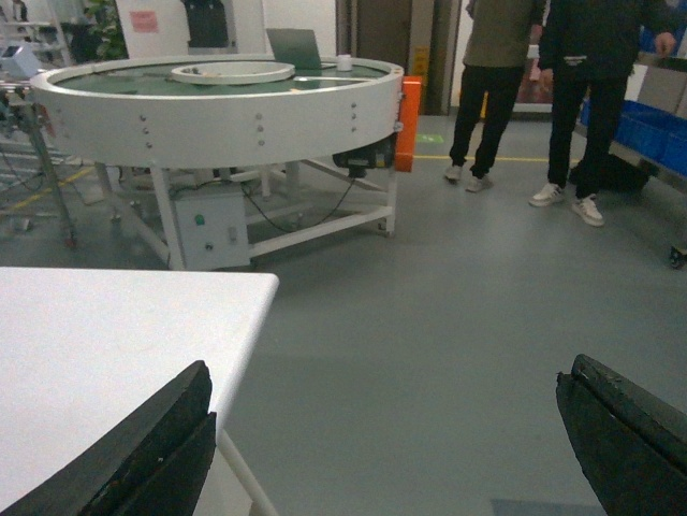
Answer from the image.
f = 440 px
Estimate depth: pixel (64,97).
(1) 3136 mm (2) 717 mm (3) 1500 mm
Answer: (3)
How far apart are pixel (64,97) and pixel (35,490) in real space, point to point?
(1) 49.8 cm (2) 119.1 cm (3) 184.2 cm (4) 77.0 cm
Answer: (3)
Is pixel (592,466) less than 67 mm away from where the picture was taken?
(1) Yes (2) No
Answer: (2)
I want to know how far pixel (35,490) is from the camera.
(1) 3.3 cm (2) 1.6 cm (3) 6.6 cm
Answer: (3)
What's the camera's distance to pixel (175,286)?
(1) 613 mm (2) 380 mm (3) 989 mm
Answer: (1)
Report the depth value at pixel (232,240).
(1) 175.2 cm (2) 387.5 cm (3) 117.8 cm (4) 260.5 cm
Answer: (1)
